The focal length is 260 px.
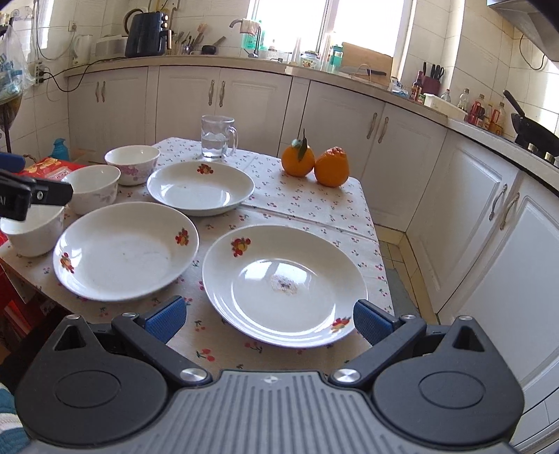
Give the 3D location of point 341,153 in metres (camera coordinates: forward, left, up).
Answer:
(0.546, -0.160, 0.194)

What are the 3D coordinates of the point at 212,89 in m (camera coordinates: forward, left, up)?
(1.181, 0.302, 0.788)

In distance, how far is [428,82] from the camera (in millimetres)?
1220

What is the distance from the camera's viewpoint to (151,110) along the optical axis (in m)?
1.28

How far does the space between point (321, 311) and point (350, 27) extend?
1.90 metres

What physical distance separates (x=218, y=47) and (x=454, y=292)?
197.9 centimetres

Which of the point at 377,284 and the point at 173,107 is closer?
the point at 377,284

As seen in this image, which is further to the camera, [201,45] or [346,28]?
[201,45]

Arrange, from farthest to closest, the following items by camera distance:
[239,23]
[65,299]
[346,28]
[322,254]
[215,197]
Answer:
[346,28], [239,23], [215,197], [322,254], [65,299]

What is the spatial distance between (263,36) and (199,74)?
0.61m

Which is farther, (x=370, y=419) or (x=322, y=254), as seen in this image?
(x=322, y=254)

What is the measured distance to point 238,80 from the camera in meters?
1.14

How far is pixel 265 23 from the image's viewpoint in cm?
135.3

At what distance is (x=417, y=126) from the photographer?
1.08 metres

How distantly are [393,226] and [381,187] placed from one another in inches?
10.63

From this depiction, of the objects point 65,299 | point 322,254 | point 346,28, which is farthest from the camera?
point 346,28

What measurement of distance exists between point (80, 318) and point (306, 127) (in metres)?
1.32

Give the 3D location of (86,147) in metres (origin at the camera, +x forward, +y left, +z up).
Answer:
(1.488, 1.363, 0.683)

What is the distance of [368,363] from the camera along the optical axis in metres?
0.06

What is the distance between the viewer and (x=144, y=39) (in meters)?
1.04

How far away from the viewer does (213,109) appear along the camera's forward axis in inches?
48.96

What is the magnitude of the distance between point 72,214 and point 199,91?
1143 mm

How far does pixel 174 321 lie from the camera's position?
112 millimetres
